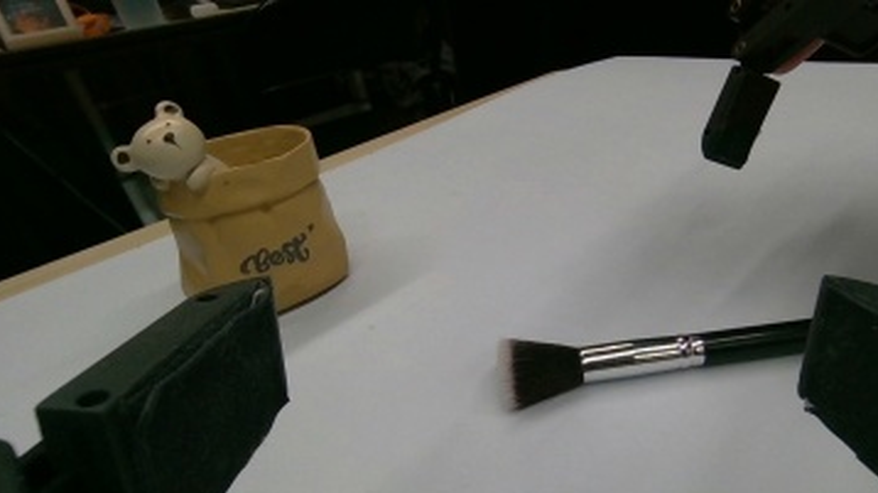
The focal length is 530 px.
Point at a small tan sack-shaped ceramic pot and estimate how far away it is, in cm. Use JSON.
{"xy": [256, 221], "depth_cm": 24.6}
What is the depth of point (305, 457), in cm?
19.3
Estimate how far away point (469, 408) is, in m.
0.20
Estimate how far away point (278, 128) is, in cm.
28.5
